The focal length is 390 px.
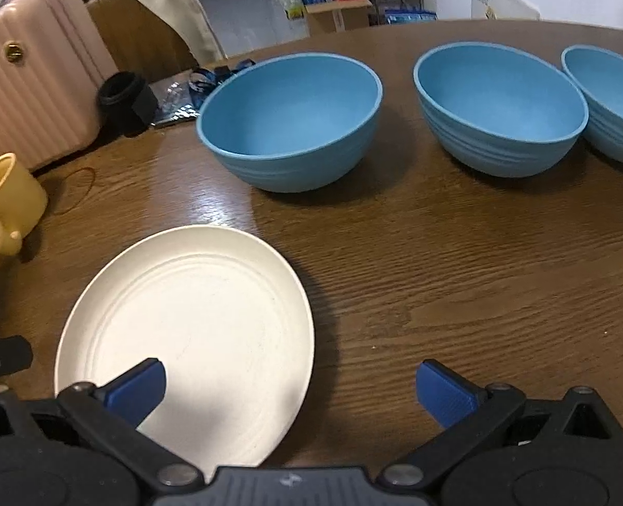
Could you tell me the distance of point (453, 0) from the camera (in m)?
1.347

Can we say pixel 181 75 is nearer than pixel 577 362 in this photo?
No

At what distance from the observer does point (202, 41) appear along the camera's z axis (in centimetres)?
59.4

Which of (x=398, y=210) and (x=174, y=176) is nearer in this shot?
(x=398, y=210)

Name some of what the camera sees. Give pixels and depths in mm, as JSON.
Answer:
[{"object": "dark wood-grain table", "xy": [447, 271], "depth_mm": 260}]

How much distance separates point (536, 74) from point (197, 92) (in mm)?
378

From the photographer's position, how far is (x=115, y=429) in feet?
0.211

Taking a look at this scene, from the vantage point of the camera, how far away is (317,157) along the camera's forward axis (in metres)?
0.251

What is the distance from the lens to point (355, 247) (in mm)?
284

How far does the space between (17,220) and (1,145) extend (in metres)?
0.131

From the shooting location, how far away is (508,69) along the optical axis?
300mm

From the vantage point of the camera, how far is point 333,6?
4.868ft

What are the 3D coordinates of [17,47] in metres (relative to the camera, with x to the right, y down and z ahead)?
(-0.320, -0.235, 0.287)

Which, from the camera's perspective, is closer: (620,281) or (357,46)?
(620,281)

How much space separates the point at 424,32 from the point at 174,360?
51.4 cm

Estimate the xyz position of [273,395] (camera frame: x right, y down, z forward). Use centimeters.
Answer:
(-2.3, 8.6, 22.2)

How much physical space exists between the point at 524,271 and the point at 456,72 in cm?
19.3

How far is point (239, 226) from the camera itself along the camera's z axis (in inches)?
12.37
